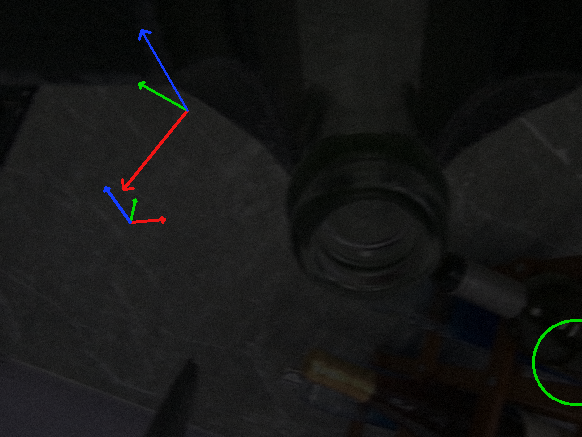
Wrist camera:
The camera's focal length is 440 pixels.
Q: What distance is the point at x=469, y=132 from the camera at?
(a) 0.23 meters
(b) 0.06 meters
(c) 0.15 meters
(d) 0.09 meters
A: d
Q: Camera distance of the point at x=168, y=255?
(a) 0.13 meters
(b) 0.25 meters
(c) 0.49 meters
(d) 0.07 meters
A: c
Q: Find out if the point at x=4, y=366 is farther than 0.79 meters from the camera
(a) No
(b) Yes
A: a
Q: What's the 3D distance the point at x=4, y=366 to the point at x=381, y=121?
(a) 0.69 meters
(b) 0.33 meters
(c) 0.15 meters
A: a
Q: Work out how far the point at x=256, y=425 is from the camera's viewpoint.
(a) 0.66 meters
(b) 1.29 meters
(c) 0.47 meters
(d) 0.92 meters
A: a
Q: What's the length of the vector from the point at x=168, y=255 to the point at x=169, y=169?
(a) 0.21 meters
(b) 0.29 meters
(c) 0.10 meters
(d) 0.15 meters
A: c
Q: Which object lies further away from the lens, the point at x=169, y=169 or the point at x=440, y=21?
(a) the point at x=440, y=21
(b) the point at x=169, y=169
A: b
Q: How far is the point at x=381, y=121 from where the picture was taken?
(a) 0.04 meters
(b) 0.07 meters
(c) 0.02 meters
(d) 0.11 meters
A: d
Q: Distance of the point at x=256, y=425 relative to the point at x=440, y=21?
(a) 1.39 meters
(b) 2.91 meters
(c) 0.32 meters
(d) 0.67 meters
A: d
